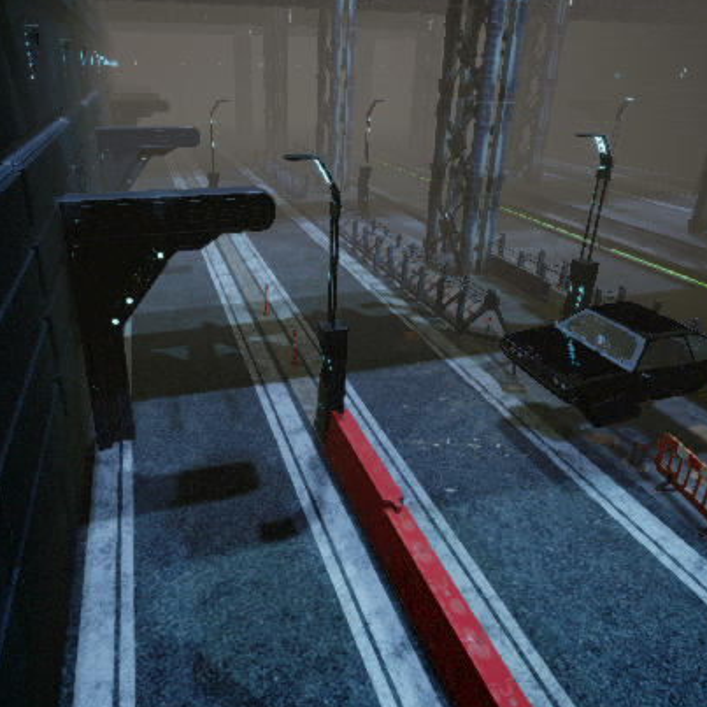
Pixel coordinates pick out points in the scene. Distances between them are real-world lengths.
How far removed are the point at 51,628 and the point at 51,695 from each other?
2.20 feet

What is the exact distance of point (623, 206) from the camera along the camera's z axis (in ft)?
107

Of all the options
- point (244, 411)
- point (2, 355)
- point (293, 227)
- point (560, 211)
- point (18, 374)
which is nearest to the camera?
point (2, 355)

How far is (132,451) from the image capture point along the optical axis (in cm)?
1092

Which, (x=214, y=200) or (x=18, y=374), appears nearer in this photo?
(x=18, y=374)

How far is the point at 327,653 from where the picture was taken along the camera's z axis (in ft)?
25.2

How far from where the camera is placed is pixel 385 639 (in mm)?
7916

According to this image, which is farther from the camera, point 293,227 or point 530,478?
point 293,227

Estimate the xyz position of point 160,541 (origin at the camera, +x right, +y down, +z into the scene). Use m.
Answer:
(-3.12, 2.96, 9.04)

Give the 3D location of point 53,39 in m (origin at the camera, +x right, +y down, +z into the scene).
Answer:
(-6.59, -6.91, 11.22)

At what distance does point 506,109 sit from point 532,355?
1071cm

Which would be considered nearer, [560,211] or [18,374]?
[18,374]

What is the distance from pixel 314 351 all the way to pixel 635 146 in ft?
137

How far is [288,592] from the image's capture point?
842 centimetres

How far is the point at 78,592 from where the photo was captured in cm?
811

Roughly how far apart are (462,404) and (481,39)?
60.8m

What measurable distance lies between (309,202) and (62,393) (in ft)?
82.6

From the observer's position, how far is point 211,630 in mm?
7789

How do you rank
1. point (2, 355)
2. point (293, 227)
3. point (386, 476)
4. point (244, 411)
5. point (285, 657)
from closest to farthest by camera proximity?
point (2, 355) < point (285, 657) < point (386, 476) < point (244, 411) < point (293, 227)

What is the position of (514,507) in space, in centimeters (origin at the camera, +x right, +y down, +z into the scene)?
(275, 261, 1032)

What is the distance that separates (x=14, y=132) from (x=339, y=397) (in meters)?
7.08

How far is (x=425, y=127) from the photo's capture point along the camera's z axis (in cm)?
4899

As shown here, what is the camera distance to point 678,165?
4243 centimetres
